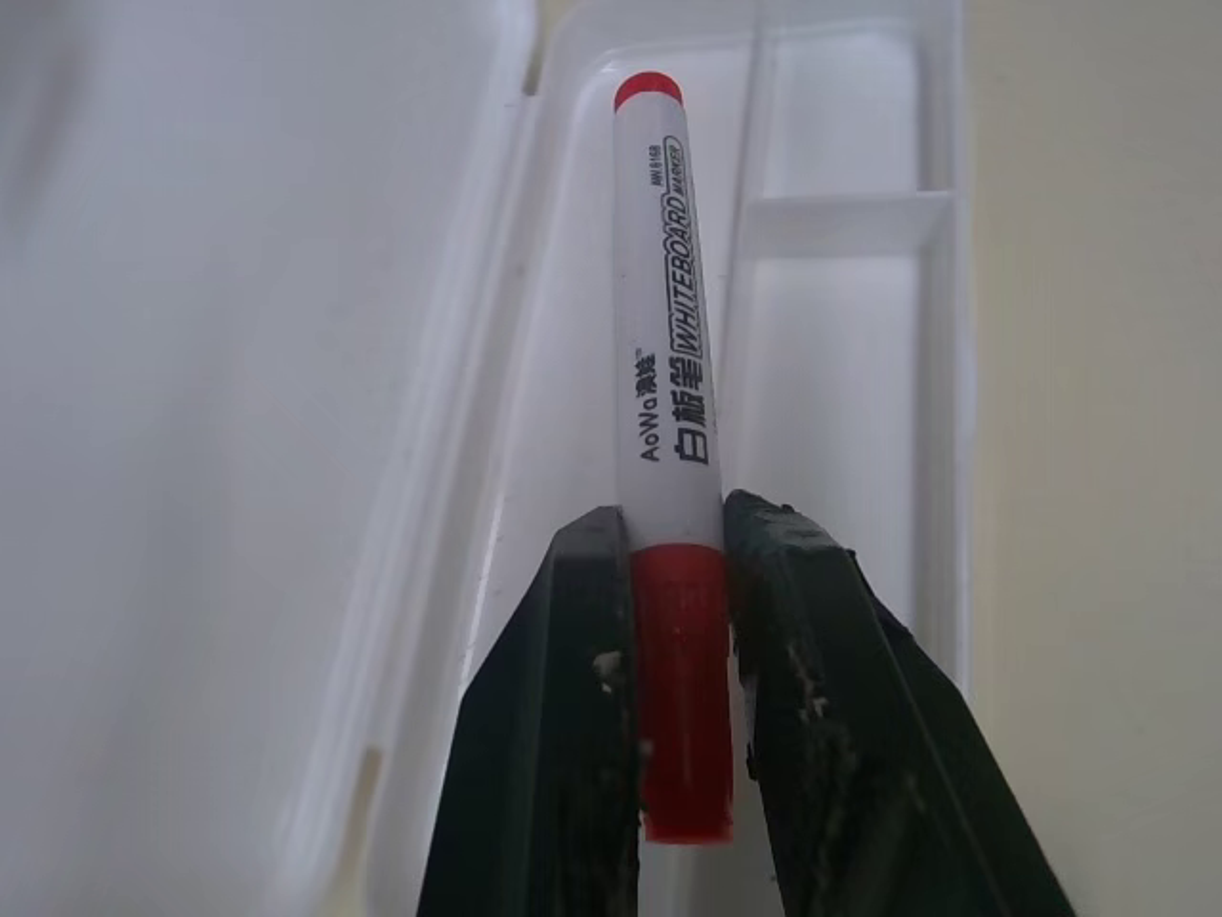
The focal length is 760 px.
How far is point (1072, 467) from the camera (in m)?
0.12
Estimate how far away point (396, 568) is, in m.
0.14
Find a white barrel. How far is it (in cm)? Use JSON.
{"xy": [659, 362], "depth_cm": 10.4}
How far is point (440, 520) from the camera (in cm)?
13.6
